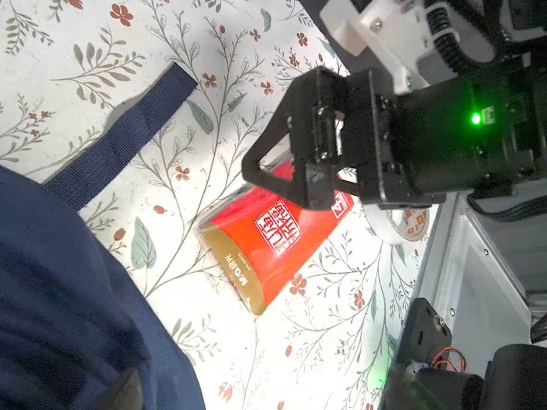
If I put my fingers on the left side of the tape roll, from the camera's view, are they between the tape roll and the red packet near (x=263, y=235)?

yes

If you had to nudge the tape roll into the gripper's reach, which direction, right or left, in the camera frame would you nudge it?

left

